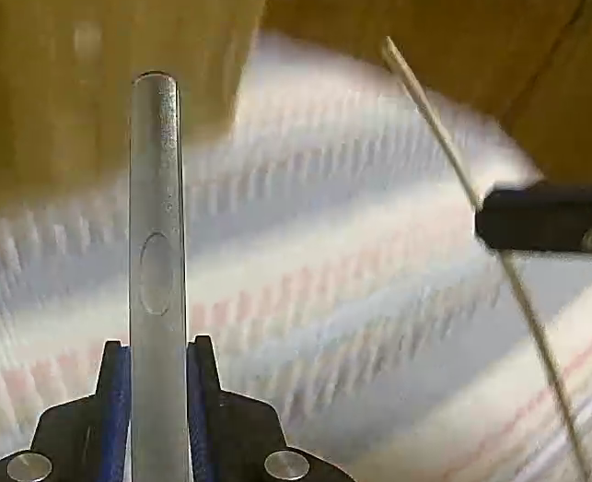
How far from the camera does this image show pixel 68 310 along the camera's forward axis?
0.783 feet

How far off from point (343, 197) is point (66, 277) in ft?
0.542

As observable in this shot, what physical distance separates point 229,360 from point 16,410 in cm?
9.6

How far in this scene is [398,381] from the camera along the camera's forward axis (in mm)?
267

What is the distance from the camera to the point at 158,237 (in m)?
0.111

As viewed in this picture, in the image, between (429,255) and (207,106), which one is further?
(429,255)

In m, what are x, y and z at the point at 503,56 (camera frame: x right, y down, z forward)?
(0.330, -0.272, 0.799)

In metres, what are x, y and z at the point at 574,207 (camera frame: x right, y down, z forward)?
(0.086, -0.009, 0.159)

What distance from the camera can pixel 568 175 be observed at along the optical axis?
1006 millimetres

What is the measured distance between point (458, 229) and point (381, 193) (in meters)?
0.055

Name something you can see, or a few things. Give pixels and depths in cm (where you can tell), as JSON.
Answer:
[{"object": "tan slatted utensil basket", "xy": [70, 42], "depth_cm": 19.8}, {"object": "clear plastic spoon", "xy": [157, 199]}]

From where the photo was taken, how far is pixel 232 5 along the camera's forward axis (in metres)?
0.243

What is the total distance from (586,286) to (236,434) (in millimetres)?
344

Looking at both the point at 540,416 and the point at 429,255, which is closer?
the point at 540,416

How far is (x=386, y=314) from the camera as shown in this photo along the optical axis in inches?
11.43

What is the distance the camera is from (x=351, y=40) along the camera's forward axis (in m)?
0.605

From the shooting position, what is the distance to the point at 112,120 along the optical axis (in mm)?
248
